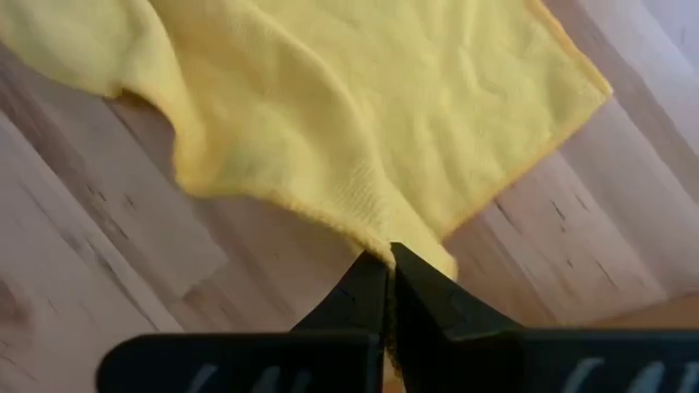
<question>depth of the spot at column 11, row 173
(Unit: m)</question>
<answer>0.178 metres</answer>
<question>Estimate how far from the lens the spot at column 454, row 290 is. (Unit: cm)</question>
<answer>7.3 centimetres</answer>
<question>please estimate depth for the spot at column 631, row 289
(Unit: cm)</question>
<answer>19.3 centimetres</answer>
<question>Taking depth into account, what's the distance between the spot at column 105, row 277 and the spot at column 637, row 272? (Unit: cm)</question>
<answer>28.5 centimetres</answer>
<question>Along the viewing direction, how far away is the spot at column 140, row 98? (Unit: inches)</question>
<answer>7.0 inches</answer>
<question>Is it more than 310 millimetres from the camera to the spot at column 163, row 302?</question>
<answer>no</answer>
